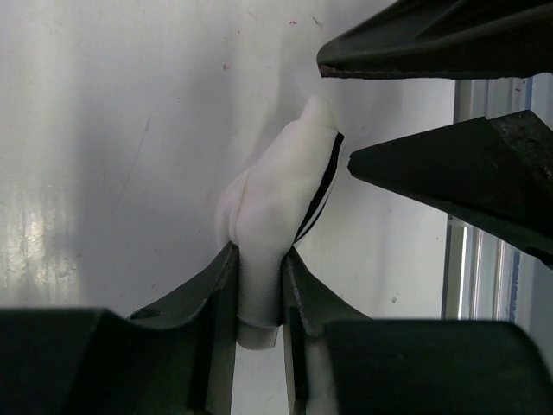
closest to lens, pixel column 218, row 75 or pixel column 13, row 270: pixel column 13, row 270
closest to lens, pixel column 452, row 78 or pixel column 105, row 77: pixel column 452, row 78
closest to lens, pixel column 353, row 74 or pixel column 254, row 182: pixel column 353, row 74
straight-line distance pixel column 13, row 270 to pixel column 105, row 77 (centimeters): 8
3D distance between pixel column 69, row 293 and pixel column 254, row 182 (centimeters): 8
